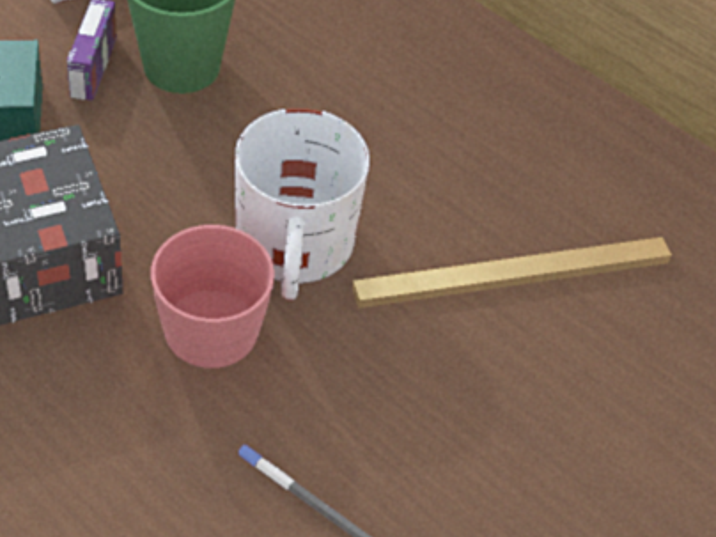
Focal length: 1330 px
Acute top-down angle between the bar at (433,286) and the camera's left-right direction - 15°
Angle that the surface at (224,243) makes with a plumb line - 5°
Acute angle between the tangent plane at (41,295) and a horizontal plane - 90°
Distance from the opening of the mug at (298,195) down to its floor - 8 centimeters
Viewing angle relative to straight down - 39°
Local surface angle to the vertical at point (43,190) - 90°
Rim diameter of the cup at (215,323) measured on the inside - 8 centimeters
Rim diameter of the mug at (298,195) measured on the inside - 9 centimeters
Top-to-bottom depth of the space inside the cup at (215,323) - 6 centimeters
